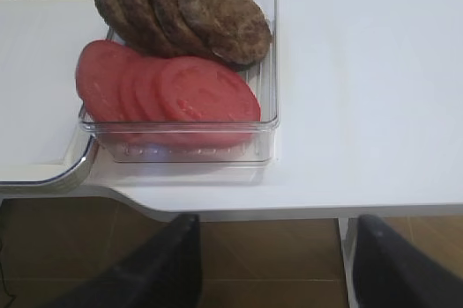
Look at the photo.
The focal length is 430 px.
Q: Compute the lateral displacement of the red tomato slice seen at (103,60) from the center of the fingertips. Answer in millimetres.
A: Should be 124 millimetres left.
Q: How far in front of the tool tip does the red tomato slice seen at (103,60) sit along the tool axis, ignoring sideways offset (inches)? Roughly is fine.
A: 8 inches along the approach axis.
